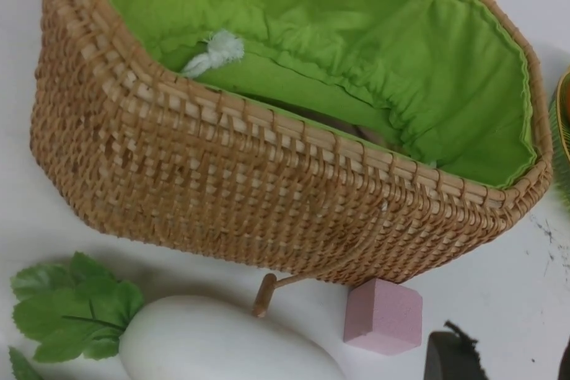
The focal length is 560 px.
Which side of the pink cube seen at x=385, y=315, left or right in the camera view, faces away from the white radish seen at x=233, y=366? right
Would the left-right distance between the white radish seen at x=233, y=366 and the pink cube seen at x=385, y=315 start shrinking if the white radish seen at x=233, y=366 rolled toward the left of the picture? no
